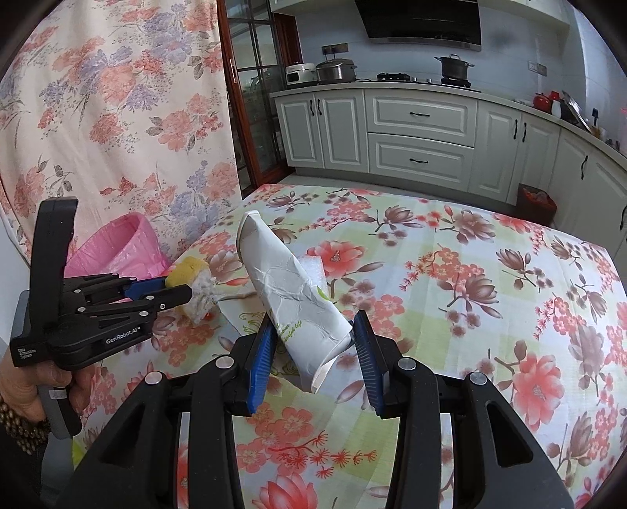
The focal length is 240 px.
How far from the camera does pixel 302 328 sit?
3.90 inches

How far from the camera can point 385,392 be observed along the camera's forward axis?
0.07 meters

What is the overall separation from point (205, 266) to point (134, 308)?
97 mm

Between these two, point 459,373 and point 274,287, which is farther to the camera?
point 459,373

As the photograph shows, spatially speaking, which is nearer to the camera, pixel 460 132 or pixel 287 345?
pixel 287 345

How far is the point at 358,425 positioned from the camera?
160 mm

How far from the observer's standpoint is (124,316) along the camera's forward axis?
0.12m

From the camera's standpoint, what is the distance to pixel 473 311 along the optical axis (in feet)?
0.71

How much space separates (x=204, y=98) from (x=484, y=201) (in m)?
1.67

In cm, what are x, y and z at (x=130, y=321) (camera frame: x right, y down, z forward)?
(-12.0, 4.1, 12.0)

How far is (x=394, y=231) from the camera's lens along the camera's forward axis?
1.101 feet

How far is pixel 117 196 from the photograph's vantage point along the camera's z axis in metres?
0.42

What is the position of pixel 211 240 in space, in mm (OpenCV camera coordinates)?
(-179, -32, 391)

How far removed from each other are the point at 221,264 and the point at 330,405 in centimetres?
24.9

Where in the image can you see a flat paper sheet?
[243,313]

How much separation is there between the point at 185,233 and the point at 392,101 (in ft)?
4.65

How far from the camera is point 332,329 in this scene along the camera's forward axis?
96 mm

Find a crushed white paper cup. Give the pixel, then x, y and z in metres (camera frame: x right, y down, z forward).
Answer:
(292,290), at (-0.010, 0.014, 0.108)

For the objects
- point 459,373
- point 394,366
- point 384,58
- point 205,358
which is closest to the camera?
point 394,366
